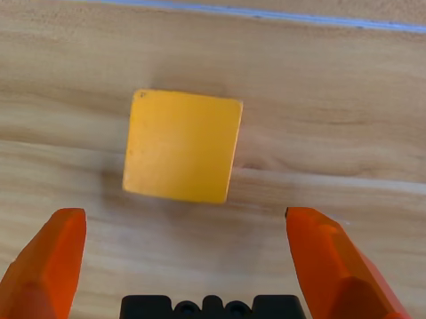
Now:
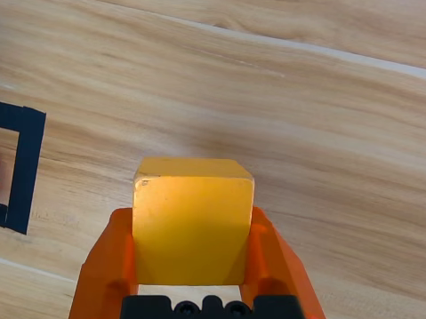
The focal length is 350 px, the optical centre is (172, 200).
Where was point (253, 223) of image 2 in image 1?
moved
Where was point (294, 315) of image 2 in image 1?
on the gripper
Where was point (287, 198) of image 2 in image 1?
out of view
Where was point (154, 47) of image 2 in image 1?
[157, 203]
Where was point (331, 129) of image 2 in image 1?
[415, 284]
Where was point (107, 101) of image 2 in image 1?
[101, 277]
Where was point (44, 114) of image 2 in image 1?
hidden
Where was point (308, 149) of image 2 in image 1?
hidden
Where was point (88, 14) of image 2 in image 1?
[53, 167]
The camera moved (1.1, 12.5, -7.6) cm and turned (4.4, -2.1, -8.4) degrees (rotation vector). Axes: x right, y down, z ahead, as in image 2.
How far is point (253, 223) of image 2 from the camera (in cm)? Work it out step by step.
Same point in image 1: it moved, so can't triangulate
Depth ≈ 12.8 cm
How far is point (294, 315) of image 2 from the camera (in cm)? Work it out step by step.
Same point in image 1: it moves with the camera, so can't triangulate
Depth ≈ 7.7 cm
